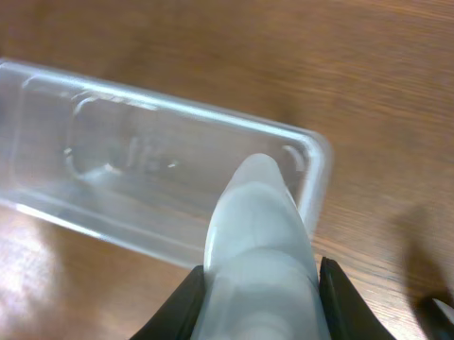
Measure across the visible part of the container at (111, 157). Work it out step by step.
Actual size ≈ 19.3 cm
Opposite edges: (126, 246), (163, 94)
Apparent size = √((163 − 126)² + (246 − 94)²) = 156 px
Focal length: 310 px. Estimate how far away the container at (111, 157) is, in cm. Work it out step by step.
Depth = focal length × actual size / apparent size = 310 × 19.3 / 156 = 38.4 cm
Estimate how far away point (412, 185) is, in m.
0.311
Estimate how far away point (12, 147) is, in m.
0.326
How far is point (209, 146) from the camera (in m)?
0.349
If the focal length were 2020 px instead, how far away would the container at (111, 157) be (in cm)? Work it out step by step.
Depth = focal length × actual size / apparent size = 2020 × 19.3 / 156 = 249.9 cm
